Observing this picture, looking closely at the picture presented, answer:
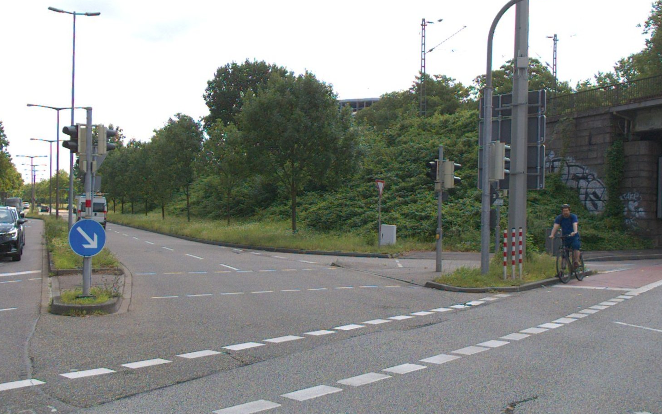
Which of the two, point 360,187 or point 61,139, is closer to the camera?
point 360,187

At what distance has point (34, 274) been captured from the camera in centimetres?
1775

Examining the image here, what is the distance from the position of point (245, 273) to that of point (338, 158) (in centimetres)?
1994

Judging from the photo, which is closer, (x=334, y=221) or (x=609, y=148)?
(x=609, y=148)

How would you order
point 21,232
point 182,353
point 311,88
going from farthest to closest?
point 311,88
point 21,232
point 182,353

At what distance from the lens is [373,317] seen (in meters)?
11.2

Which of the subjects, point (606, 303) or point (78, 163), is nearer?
point (606, 303)

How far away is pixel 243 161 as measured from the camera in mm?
39569

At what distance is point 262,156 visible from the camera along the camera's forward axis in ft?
123

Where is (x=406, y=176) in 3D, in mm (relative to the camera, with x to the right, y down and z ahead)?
(4345, -1686, 42427)

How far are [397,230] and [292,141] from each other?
6.93m

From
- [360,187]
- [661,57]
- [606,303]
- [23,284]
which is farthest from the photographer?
[661,57]

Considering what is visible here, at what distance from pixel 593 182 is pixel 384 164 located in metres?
12.8

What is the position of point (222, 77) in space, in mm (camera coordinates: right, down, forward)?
(-10756, -12236, 72188)

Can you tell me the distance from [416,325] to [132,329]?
3.89 metres

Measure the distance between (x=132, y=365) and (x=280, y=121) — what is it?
3033 centimetres

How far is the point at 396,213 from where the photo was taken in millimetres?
36925

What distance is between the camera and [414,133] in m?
47.1

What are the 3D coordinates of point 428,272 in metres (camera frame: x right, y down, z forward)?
(2.72, 1.74, 20.62)

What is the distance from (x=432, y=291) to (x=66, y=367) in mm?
9343

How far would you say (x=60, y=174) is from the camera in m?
65.6

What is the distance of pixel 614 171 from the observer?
36.1 metres

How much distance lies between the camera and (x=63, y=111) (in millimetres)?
65799
